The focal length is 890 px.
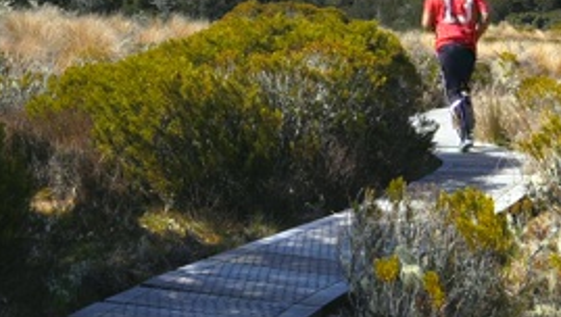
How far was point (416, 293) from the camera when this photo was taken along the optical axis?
3716 millimetres

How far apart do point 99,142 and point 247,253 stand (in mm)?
1687

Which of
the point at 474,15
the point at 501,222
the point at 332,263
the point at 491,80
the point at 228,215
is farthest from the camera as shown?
the point at 491,80

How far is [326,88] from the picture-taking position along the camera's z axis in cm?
663

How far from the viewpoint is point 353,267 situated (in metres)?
4.10

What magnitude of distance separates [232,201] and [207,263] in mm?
1331

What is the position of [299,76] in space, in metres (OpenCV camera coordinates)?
(0.14, -0.61, 6.58)

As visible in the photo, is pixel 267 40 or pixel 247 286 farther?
pixel 267 40

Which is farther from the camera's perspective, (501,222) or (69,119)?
(69,119)

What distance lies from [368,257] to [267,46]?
494cm

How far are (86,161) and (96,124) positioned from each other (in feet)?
0.93

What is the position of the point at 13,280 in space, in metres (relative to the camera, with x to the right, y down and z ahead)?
(-1.26, 0.58, 4.30)

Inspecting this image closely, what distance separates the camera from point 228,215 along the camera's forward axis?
6092mm

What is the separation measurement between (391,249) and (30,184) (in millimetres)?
1752

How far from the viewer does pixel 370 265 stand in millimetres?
4027

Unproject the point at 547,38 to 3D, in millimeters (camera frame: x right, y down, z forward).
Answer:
(8465, -3800, 27923)

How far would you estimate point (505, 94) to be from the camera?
39.1ft

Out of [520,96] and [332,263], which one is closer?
[332,263]

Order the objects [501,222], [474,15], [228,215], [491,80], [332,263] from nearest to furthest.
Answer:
1. [501,222]
2. [332,263]
3. [228,215]
4. [474,15]
5. [491,80]

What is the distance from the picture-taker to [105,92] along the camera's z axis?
6.61 m

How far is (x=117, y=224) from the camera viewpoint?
5.61 m

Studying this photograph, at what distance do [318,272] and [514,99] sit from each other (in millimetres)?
6134

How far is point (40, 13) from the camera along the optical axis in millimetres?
16249
